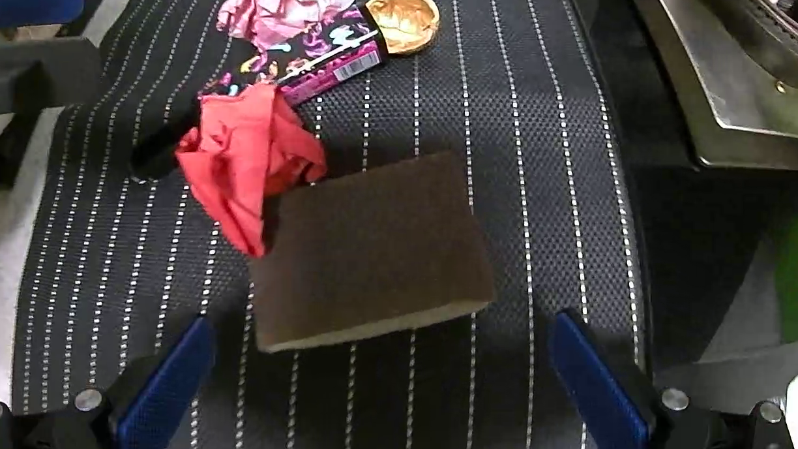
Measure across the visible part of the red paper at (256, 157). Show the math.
Real size: about 4.2 cm
Edge pixels: (199, 202), (302, 122)
Size in pixels = sqrt((302 - 199)^2 + (202 - 122)^2) = 130 px
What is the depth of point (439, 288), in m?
0.11
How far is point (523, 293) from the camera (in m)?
0.13
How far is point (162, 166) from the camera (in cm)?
17.1
